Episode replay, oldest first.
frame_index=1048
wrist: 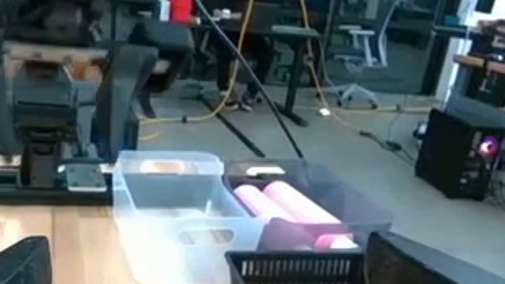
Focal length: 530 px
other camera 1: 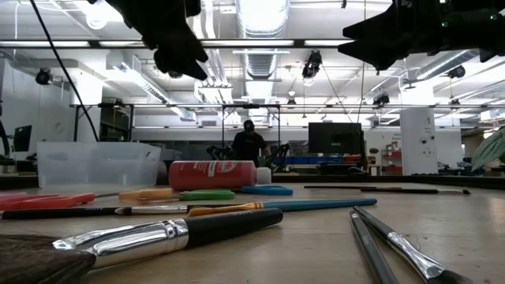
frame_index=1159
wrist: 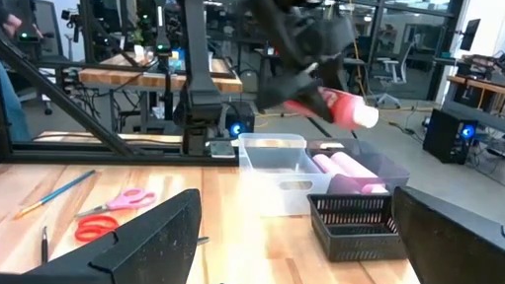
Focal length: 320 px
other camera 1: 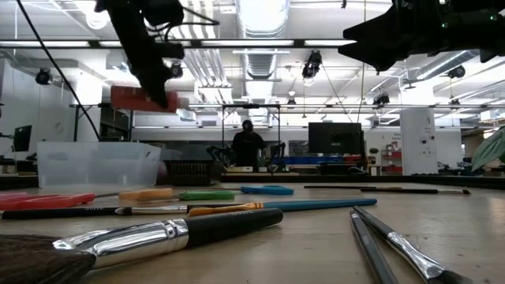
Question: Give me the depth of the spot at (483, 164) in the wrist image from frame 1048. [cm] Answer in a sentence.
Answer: From the lens, the spot at (483, 164) in the wrist image from frame 1048 is about 369cm away.

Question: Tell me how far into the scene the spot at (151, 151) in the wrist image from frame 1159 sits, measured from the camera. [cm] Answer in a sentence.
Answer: Measured from the camera, the spot at (151, 151) in the wrist image from frame 1159 is 70cm away.

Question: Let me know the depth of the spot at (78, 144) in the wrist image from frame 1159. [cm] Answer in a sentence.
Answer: The camera sees the spot at (78, 144) in the wrist image from frame 1159 at a depth of 71cm.

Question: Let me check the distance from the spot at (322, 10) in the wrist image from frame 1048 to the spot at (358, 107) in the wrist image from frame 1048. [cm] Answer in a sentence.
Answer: The vector from the spot at (322, 10) in the wrist image from frame 1048 to the spot at (358, 107) in the wrist image from frame 1048 has a length of 120cm.

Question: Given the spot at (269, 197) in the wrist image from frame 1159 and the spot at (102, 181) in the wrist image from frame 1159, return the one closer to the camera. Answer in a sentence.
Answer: Between the spot at (269, 197) in the wrist image from frame 1159 and the spot at (102, 181) in the wrist image from frame 1159, the lens is nearest to the spot at (269, 197) in the wrist image from frame 1159.

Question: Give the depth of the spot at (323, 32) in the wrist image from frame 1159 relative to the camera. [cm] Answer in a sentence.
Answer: The distance between the lens and the spot at (323, 32) in the wrist image from frame 1159 is 41cm.

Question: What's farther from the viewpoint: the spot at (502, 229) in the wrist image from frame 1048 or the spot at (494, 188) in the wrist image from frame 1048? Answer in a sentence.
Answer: As for the spot at (502, 229) in the wrist image from frame 1048 and the spot at (494, 188) in the wrist image from frame 1048, the farther away is the spot at (494, 188) in the wrist image from frame 1048.

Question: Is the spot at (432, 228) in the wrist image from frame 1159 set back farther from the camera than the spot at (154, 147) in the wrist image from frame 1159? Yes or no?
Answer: No.

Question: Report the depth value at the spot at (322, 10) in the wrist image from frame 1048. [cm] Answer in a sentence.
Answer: The depth of the spot at (322, 10) in the wrist image from frame 1048 is 491cm.

